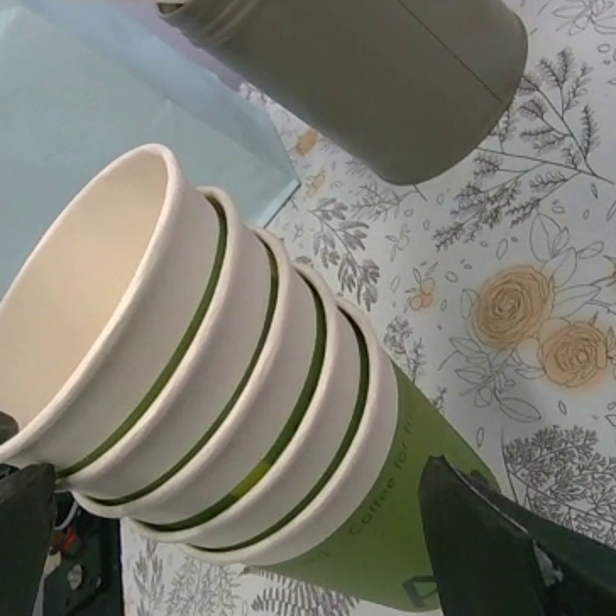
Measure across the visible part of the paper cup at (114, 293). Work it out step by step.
Real size ≈ 7.1 cm
Edge pixels: (2, 462), (188, 183)
Size in pixels = sqrt((188 - 2)^2 + (462 - 183)^2) = 335 px
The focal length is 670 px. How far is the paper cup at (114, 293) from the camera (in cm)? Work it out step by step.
Distance from the camera = focal length * real size / size in pixels = 670 * 7.1 / 335 = 14.2 cm
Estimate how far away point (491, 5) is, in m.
0.316
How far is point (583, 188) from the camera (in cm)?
28.2
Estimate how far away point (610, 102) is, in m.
0.284
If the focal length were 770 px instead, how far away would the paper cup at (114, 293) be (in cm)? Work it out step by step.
Distance from the camera = focal length * real size / size in pixels = 770 * 7.1 / 335 = 16.3 cm
